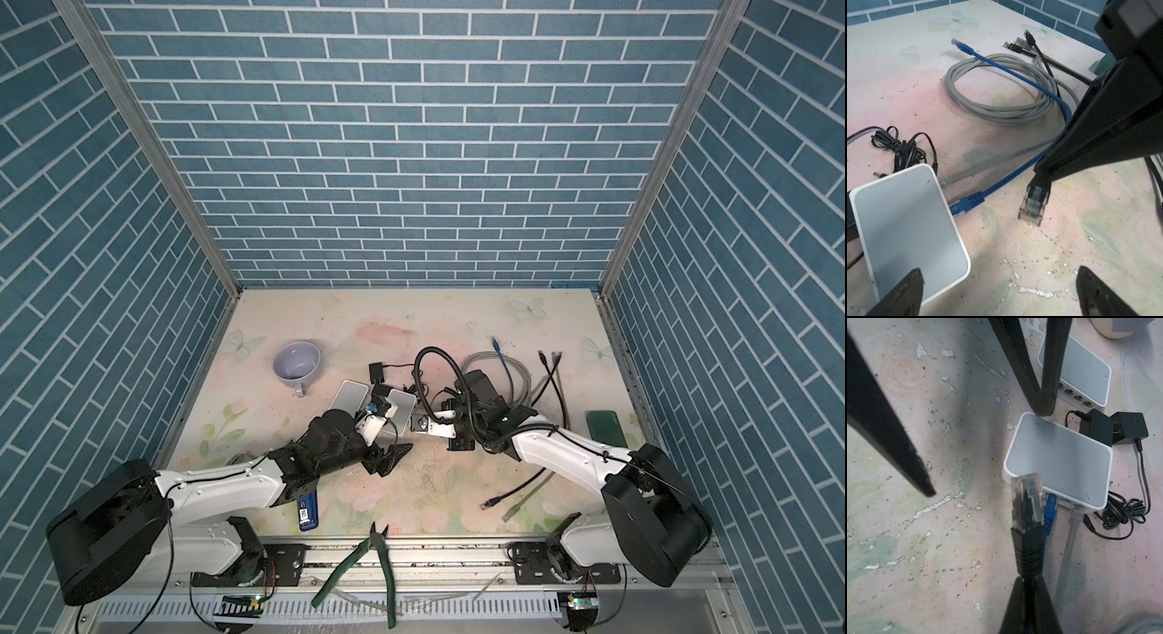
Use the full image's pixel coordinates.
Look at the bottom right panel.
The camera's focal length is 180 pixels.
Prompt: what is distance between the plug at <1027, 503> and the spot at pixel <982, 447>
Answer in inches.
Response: 5.0

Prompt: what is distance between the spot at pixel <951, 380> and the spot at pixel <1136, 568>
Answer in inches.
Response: 11.7

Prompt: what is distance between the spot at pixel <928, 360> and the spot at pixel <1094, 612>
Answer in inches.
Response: 11.7

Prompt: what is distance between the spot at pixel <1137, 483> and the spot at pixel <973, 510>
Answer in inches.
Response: 9.1

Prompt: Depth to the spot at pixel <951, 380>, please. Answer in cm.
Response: 19.5

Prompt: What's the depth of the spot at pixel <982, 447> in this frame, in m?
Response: 0.188

